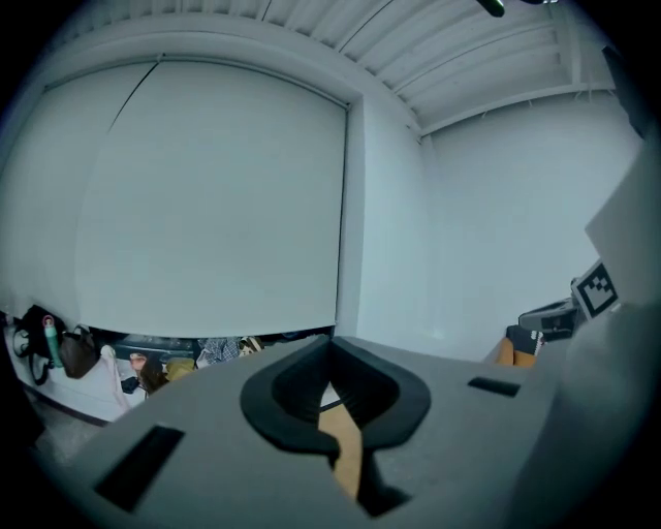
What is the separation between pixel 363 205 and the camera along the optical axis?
97.9 centimetres

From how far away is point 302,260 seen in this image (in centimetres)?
97.0

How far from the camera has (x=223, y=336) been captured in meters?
0.707

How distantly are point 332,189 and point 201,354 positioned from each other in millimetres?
1243

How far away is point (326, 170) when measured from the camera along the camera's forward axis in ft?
3.460

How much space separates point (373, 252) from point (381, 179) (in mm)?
569

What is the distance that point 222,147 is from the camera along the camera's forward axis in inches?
26.68

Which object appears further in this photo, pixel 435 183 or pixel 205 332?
pixel 435 183

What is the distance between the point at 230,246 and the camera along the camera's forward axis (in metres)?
0.748

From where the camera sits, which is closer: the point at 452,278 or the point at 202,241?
the point at 202,241

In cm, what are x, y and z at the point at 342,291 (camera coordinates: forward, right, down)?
(109.6, 8.9, 22.2)

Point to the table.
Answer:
[349,459]

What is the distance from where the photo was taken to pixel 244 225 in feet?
2.568

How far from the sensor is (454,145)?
4.042 ft

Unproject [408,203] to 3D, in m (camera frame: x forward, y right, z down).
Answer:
(1.255, 0.697, -0.515)

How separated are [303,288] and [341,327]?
409 millimetres

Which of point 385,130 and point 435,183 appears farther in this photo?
point 435,183

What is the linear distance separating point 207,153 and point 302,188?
61.6 centimetres
